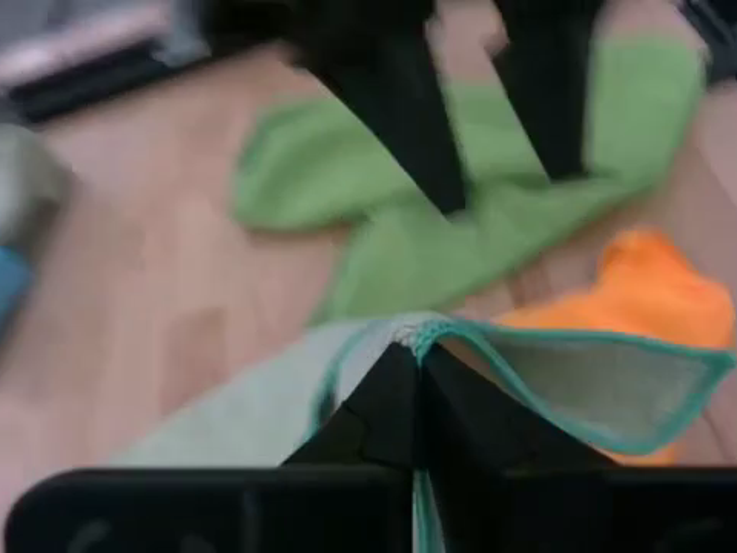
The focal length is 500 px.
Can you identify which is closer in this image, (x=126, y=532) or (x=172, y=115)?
(x=126, y=532)

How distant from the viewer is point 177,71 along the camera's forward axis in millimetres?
507

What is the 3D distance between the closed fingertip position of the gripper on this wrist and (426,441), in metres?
0.019

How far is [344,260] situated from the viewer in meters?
0.337

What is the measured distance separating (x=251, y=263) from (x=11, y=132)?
0.826 feet

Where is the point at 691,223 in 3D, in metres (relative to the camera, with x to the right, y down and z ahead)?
(0.190, -0.031, 0.288)

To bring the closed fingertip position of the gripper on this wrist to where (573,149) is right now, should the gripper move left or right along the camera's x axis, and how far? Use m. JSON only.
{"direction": "right", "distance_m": 0.067}

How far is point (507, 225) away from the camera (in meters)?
0.310

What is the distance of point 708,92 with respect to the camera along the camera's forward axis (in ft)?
1.084

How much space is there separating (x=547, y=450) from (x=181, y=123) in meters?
0.486

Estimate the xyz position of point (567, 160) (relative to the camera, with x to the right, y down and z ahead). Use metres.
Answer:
(0.076, -0.044, 0.190)

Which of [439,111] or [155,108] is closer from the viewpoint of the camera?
[439,111]

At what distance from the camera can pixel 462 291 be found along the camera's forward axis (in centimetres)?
30.2

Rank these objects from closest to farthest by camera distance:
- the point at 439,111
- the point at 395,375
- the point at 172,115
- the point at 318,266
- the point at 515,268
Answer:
the point at 395,375
the point at 439,111
the point at 515,268
the point at 318,266
the point at 172,115

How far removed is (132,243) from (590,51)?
361 millimetres

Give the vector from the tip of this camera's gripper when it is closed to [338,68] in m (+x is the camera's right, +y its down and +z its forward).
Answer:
(-0.021, -0.092, 0.062)

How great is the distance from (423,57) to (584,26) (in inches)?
2.89

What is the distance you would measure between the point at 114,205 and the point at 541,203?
0.357m

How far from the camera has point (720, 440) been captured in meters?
0.231

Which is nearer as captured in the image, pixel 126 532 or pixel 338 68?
pixel 126 532

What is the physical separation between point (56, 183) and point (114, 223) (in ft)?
0.270

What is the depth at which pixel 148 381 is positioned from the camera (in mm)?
337

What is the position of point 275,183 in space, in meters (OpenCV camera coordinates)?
(-0.066, -0.066, 0.356)

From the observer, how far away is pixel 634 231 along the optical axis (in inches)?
11.51

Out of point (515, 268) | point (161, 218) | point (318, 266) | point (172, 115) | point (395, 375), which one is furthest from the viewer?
point (172, 115)

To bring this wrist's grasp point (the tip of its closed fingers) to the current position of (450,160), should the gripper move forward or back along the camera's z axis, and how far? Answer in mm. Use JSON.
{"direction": "forward", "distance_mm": 48}

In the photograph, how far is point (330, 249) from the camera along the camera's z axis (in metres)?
0.351
